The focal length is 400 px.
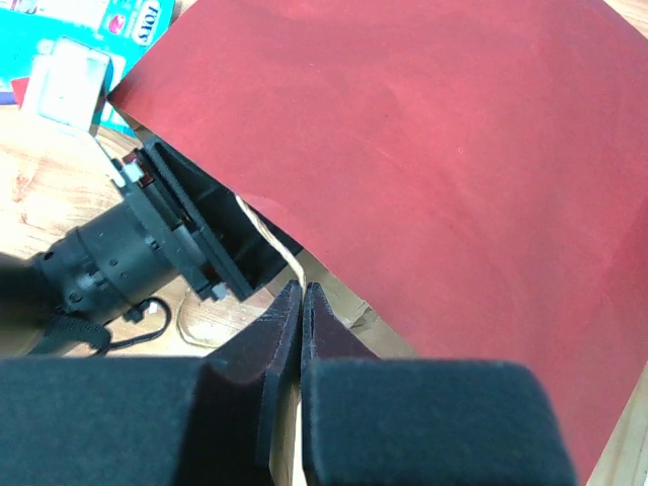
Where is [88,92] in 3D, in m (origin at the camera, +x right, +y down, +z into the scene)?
(-0.116, -0.074, 0.194)

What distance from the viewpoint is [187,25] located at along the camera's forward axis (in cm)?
21.3

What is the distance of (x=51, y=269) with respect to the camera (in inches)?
8.22

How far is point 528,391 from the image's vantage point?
32 millimetres

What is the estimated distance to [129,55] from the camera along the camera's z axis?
0.346 metres

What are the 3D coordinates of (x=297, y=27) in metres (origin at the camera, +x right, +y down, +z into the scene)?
(-0.013, -0.117, 0.214)

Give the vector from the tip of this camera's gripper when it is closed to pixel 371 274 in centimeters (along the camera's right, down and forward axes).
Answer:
(3.0, -0.3, 3.8)

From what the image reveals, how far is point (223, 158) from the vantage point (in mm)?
193

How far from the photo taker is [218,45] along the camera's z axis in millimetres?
209

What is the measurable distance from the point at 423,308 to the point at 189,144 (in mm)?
139

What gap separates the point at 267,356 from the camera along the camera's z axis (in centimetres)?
8.0

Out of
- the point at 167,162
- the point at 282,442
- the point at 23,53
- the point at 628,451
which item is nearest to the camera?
the point at 282,442

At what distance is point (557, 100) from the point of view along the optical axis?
0.219m

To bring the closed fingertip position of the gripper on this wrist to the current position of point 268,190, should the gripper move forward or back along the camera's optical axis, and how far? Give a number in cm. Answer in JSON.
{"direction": "forward", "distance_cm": 4.3}

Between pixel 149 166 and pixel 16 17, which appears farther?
pixel 16 17

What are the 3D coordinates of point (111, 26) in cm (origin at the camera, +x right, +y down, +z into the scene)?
(-18.6, -19.0, 34.5)

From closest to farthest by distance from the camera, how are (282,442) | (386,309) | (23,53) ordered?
(282,442)
(386,309)
(23,53)

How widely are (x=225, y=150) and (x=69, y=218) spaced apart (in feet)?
0.798

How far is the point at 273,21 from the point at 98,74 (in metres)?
0.095

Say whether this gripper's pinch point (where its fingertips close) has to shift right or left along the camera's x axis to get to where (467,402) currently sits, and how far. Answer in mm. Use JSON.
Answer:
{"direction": "right", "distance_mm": 18}

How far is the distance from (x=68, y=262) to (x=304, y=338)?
17.7cm

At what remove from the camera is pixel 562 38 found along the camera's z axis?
0.222m

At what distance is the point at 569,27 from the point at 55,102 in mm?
281

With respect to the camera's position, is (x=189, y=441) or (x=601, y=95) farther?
(x=601, y=95)

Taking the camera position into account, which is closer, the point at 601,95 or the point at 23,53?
the point at 601,95

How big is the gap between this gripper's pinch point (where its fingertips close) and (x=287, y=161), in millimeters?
75

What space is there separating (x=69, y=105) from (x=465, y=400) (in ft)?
0.737
